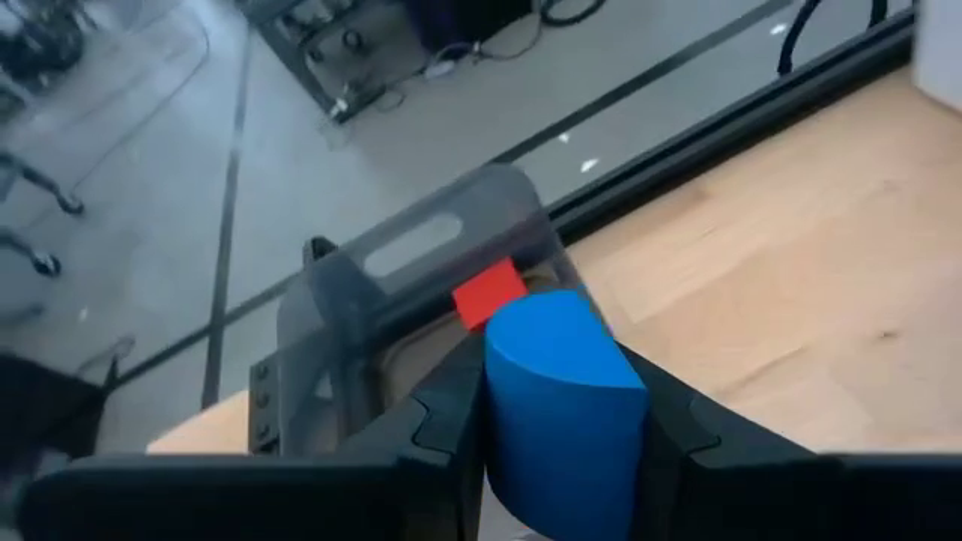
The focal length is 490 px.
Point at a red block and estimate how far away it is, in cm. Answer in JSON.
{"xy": [496, 286], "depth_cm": 27.0}
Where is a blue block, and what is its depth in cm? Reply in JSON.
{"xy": [565, 388], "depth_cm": 6.9}
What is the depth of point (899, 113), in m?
0.254
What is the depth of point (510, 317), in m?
0.091
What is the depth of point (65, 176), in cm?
326.1
